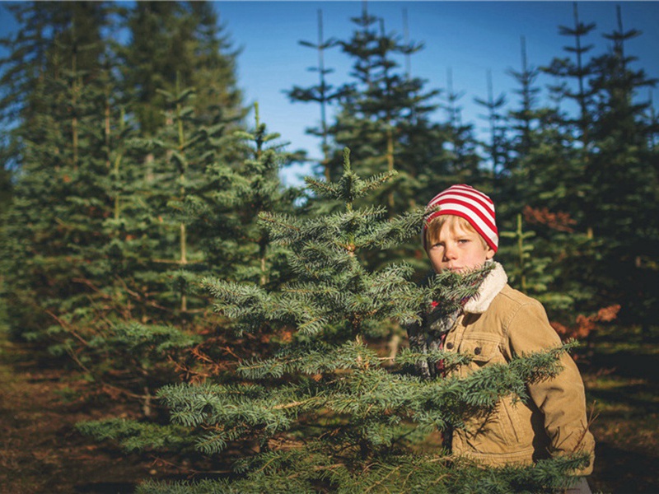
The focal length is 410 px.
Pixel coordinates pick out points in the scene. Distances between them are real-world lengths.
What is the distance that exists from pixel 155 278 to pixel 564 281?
759 centimetres

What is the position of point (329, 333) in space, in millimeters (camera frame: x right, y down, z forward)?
(3, 655, 3098)

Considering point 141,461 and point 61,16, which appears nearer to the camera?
point 141,461

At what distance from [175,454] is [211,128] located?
435 cm

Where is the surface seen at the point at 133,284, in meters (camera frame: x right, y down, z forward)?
(-2.76, 0.53, 5.79)

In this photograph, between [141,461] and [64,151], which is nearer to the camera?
[141,461]

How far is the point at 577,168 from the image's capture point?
13.2 m

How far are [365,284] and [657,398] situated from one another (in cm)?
1021

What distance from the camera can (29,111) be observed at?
22.2 m

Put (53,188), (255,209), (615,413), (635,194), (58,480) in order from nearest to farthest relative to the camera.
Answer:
1. (255,209)
2. (58,480)
3. (615,413)
4. (53,188)
5. (635,194)

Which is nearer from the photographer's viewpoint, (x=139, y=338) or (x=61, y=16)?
(x=139, y=338)

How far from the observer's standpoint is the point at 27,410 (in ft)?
29.7

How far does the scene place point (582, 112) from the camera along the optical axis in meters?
12.7

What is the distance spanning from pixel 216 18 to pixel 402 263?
3422cm

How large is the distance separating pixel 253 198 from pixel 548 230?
1171 cm

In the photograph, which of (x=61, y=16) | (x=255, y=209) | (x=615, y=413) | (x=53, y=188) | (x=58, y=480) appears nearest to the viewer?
(x=255, y=209)

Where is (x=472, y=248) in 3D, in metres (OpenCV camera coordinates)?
(0.81, 0.01, 2.32)

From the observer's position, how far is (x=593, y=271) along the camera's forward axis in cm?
1210

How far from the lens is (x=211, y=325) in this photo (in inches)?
167

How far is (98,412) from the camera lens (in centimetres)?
805

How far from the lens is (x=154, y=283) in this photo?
24.6 feet

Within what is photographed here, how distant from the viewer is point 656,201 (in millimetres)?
14781

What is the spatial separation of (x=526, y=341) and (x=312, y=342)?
1.07 metres
